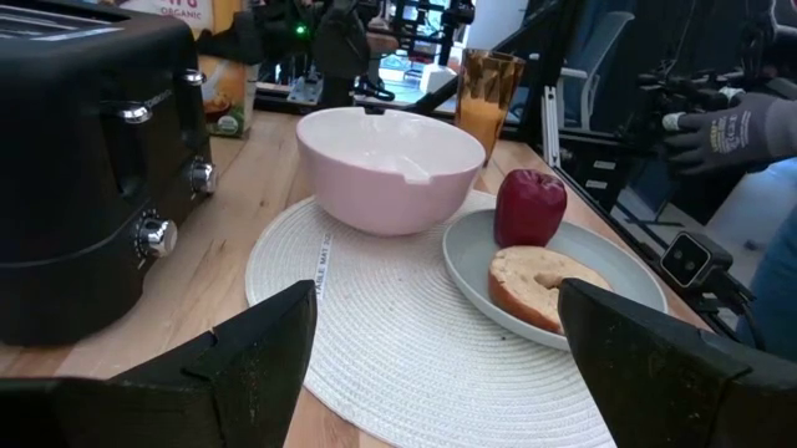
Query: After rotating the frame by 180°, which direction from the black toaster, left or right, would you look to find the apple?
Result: left
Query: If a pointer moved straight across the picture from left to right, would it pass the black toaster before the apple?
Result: yes
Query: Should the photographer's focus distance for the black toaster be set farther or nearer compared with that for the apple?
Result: nearer
